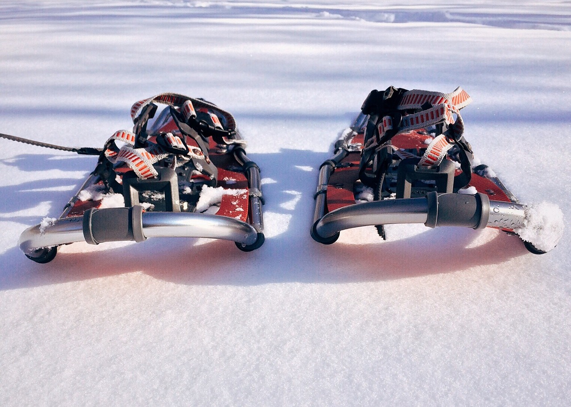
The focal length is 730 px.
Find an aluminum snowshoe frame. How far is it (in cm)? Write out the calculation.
Position in the image: (163, 178)
Endpoints: (18, 244), (243, 148)
Size in the image = sqrt((243 - 18)^2 + (244 - 148)^2) = 245 px
Physical size: about 22.9 cm
Depth = focal length * physical size / size in the image = 730 * 22.9 / 245 = 68.2 cm
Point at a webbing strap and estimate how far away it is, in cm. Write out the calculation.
Position in the image: (181, 103)
Endpoints: (135, 103), (231, 114)
Size in the image = sqrt((231 - 135)^2 + (114 - 103)^2) = 97 px
Physical size: about 10.7 cm
Depth = focal length * physical size / size in the image = 730 * 10.7 / 97 = 80.5 cm
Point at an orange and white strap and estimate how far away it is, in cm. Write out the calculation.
Position in the image: (434, 99)
Endpoints: (401, 100), (471, 97)
Size in the image = sqrt((471 - 401)^2 + (100 - 97)^2) = 70 px
Physical size: about 7.1 cm
Depth = focal length * physical size / size in the image = 730 * 7.1 / 70 = 74.0 cm
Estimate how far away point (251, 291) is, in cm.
63.4
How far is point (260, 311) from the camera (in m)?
0.61
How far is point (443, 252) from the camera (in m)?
0.67
